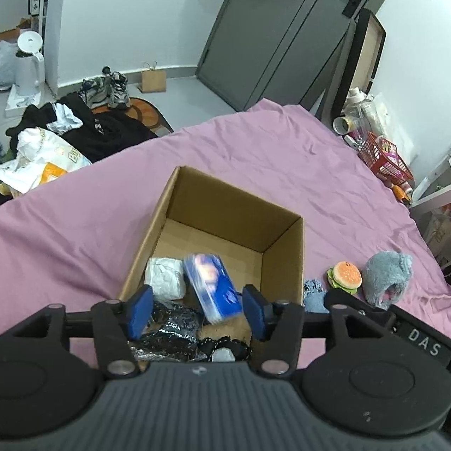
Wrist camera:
- If the arm on the image's right takes whichever of the two is further right, which does it take, the blue packet at x=205, y=271 or the fluffy grey-blue plush toy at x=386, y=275?
- The fluffy grey-blue plush toy.
- To move the view from the fluffy grey-blue plush toy over to the blue packet at x=205, y=271, should the camera pan right or left?
- Left.
